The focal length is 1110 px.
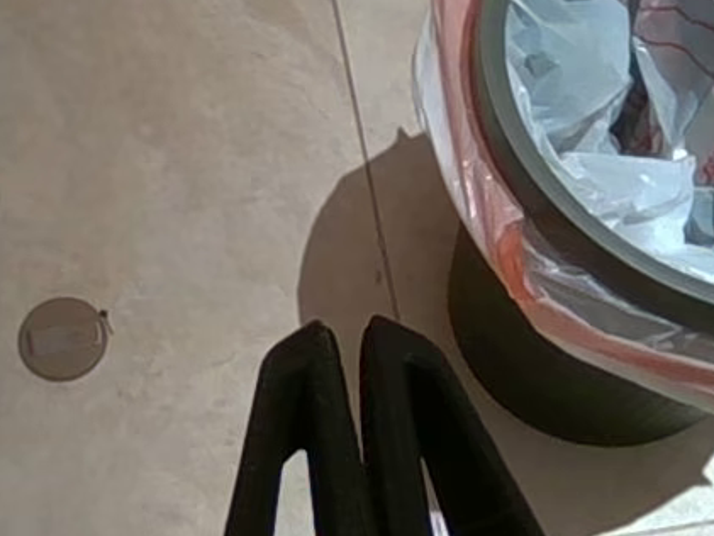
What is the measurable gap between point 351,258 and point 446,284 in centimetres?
6.6

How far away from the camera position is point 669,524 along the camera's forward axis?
0.692 metres

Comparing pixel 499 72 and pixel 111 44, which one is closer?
pixel 499 72

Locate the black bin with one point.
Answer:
[555, 379]

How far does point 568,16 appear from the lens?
21.12 inches

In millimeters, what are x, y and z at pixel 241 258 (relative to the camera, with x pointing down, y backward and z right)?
(-6, -754, -82)

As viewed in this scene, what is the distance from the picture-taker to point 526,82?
0.519m

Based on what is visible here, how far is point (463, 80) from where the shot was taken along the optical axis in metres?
0.486

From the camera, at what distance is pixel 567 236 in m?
0.445

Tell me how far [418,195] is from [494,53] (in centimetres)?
30.5

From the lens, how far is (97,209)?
76.5 centimetres

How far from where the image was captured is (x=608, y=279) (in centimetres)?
44.5

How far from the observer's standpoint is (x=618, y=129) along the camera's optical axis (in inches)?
22.52

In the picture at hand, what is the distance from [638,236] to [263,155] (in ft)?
1.199

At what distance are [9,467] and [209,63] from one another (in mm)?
326

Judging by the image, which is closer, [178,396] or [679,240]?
[679,240]

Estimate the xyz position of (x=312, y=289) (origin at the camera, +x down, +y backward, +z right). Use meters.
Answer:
(0.015, -0.748, -0.033)
